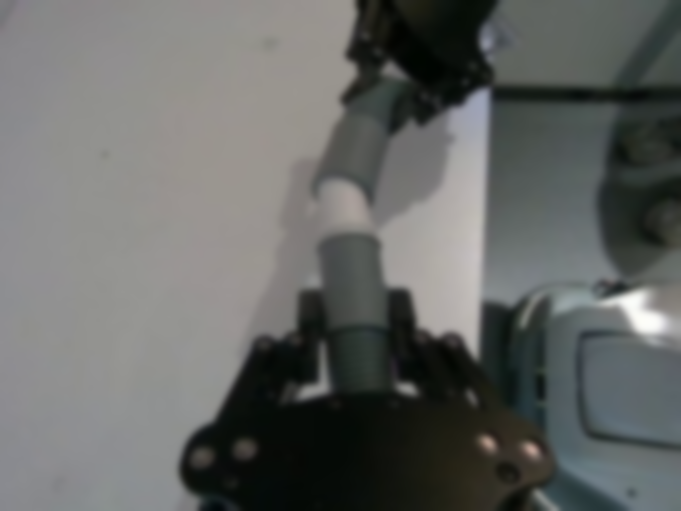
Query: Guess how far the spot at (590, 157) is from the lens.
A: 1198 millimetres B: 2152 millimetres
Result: A
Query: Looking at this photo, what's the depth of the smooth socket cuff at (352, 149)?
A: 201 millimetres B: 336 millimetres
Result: A
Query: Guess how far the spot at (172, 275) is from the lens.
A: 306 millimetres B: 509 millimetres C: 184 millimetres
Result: A
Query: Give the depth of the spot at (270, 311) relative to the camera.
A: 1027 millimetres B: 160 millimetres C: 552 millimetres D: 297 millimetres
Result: D
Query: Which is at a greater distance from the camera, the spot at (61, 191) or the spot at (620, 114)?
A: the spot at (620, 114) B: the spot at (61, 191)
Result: A
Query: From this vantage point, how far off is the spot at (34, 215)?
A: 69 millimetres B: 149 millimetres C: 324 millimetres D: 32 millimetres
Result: C
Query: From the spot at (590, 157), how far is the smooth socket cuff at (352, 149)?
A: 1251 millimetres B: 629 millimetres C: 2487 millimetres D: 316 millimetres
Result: A
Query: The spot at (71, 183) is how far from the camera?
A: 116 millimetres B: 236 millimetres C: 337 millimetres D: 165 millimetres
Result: C
